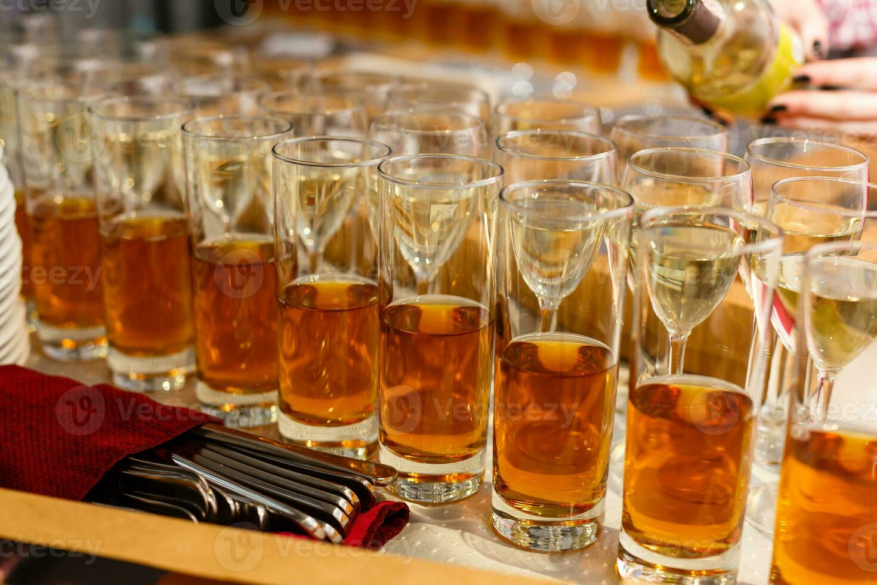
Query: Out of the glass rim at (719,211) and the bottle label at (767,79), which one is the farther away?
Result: It's the bottle label.
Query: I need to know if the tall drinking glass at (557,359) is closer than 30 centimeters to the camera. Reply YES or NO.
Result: NO.
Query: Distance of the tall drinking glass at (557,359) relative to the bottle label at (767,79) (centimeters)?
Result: Approximately 31.1 centimeters.
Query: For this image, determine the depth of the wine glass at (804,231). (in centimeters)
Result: Looks like 65.1 centimeters.
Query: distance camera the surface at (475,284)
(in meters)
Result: About 0.661 meters from the camera.
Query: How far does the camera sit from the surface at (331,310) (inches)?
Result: 27.2 inches, roughly.
